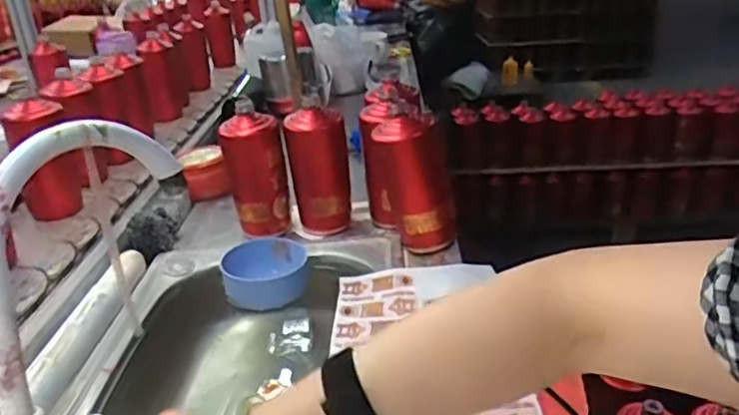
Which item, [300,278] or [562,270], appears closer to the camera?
[562,270]

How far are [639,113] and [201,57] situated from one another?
4.886 ft

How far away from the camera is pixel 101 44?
1.54 m

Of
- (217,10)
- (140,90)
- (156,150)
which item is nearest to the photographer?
(156,150)

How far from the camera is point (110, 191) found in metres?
1.03

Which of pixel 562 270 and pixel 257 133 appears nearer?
pixel 562 270

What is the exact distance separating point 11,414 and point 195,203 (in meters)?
0.62

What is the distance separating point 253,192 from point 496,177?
143.8 cm

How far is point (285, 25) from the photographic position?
111.5 centimetres

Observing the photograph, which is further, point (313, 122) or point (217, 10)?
point (217, 10)

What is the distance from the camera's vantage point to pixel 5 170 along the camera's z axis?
16.86 inches

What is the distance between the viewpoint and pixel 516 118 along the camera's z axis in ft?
7.02

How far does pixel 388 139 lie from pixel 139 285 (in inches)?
15.17

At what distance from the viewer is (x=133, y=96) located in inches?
49.73

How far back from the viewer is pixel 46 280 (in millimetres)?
780

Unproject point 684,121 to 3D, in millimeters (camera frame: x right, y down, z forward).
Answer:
(1063, -291, 2066)

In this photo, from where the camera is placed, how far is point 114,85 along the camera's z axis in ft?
3.81

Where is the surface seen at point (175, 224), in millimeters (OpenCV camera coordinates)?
(-295, 27, 929)

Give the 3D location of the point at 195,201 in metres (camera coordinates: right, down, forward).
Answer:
(-0.294, -0.011, 1.034)

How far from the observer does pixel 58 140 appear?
0.46 meters

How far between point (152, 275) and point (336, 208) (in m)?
0.27

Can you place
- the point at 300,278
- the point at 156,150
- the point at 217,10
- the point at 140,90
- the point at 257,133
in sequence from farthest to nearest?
the point at 217,10 > the point at 140,90 > the point at 257,133 > the point at 300,278 > the point at 156,150

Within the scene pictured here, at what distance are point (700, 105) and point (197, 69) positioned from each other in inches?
71.07
